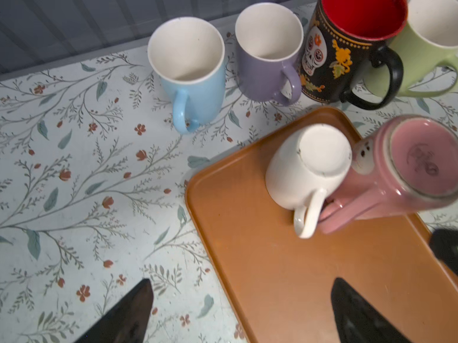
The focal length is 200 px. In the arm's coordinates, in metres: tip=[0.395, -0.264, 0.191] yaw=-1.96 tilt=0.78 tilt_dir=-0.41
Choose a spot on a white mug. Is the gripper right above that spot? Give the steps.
White mug: pixel (306, 168)
Where the gripper would land: (236, 262)
Gap right in the image: about 0.064 m
Gap up in the image: about 0.082 m
Image right, in the arm's axes = (cos(yaw), sin(yaw)) = (cos(-1.96), sin(-1.96)) = (-0.379, -0.925)
Image up, in the arm's axes = (-sin(yaw), cos(yaw)) = (0.925, -0.379)
Move = gap right * image right + gap up * image up = 0.064 * (-0.379, -0.925) + 0.082 * (0.925, -0.379) = (0.052, -0.090) m
Goal = tip + move = (0.395, -0.264) + (0.052, -0.090) = (0.447, -0.354) m
Distance to move = sqrt(0.052^2 + (-0.090)^2) = 0.104 m
Lined up (within 0.02 m)? 0.104 >= 0.02, so no
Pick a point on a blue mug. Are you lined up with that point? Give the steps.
Blue mug: pixel (194, 70)
Where the gripper would land: (236, 262)
Gap right in the image: about -0.060 m
Gap up in the image: about 0.235 m
Image right, in the arm's axes = (cos(yaw), sin(yaw)) = (cos(-1.96), sin(-1.96)) = (-0.379, -0.925)
Image up, in the arm's axes = (-sin(yaw), cos(yaw)) = (0.925, -0.379)
Move = gap right * image right + gap up * image up = -0.060 * (-0.379, -0.925) + 0.235 * (0.925, -0.379) = (0.240, -0.034) m
Goal = tip + move = (0.395, -0.264) + (0.240, -0.034) = (0.635, -0.298) m
Distance to move = sqrt(0.240^2 + (-0.034)^2) = 0.242 m
Lined up (within 0.02 m)? 0.242 >= 0.02, so no
